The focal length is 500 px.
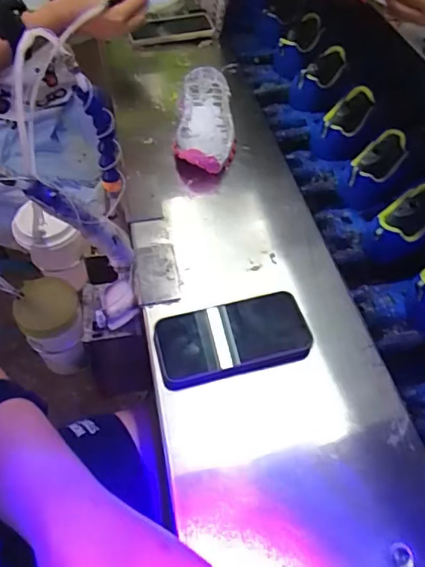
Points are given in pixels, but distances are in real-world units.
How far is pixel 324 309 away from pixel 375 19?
62.6cm

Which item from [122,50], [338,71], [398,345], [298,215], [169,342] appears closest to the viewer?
[169,342]

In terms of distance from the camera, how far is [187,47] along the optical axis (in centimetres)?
100.1

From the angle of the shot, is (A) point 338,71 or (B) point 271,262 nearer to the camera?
(B) point 271,262

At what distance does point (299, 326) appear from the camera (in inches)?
21.40

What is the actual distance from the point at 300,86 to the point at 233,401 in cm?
58.2

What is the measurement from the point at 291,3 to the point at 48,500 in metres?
1.105

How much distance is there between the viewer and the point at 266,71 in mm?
998

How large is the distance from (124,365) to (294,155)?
1.473 ft

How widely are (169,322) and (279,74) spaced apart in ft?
2.174

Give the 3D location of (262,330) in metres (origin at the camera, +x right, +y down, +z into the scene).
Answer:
(0.055, 0.050, 0.547)

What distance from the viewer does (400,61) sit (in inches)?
35.01

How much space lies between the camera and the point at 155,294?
582 millimetres

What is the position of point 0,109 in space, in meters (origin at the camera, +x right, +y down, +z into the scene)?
(-0.372, -0.308, 0.869)

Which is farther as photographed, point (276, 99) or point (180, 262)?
point (276, 99)

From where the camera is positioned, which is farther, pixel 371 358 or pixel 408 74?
pixel 408 74

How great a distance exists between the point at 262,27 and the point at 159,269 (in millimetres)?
801

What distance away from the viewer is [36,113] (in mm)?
907

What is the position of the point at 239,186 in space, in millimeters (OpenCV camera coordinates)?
(41, -145, 727)

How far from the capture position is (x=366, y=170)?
0.685 meters

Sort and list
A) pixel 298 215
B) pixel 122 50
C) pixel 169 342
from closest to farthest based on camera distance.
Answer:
pixel 169 342 < pixel 298 215 < pixel 122 50

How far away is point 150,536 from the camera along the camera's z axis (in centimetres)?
27.3

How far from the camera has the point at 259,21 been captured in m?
1.130
